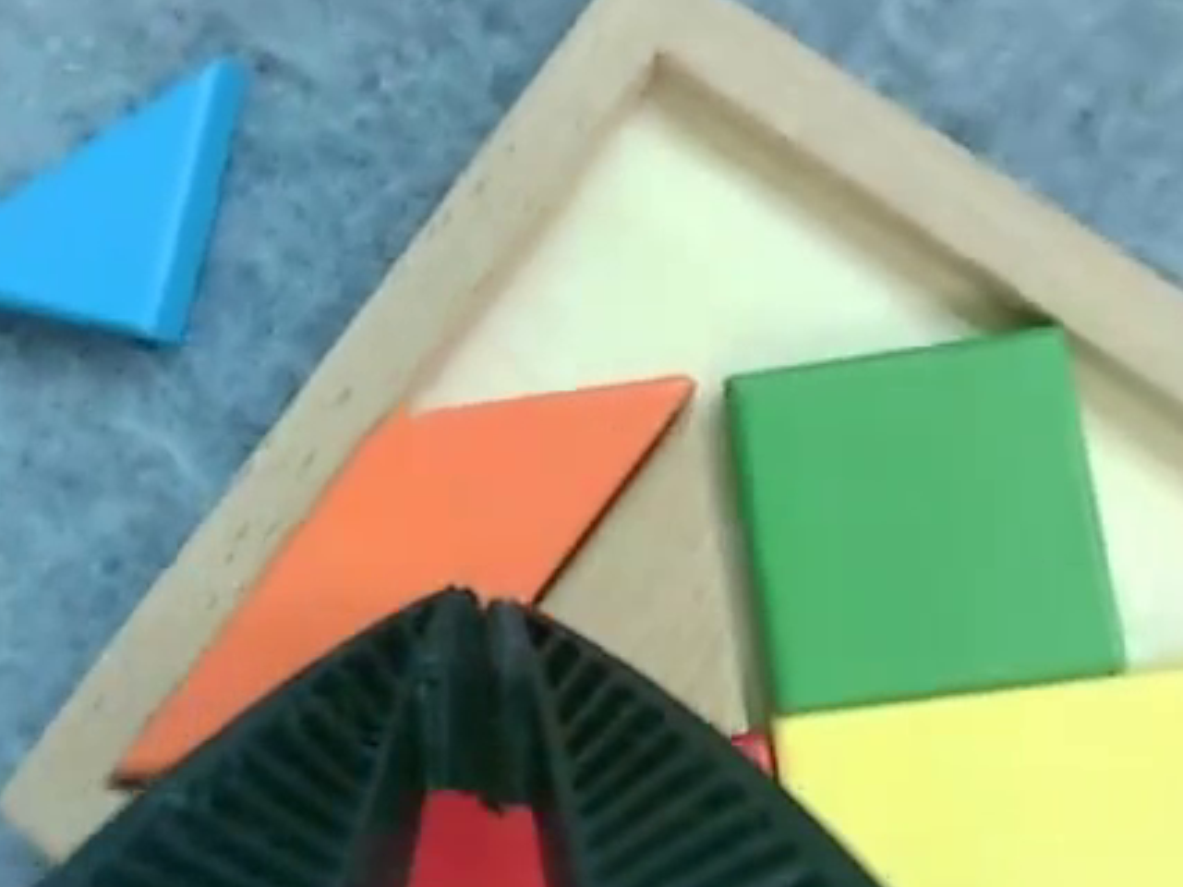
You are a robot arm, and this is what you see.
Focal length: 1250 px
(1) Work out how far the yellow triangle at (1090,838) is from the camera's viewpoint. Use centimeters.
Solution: The yellow triangle at (1090,838) sits about 12 centimeters away.
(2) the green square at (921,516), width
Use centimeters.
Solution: That'd be about 3 centimeters.
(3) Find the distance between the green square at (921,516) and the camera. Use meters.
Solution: Depth: 0.13 meters.
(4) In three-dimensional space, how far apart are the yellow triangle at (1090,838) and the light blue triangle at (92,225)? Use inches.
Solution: Straight line: 5 inches.
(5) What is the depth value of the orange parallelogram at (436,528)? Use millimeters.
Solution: About 133 millimeters.
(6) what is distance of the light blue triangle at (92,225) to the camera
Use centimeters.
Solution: I'd say 14 centimeters.
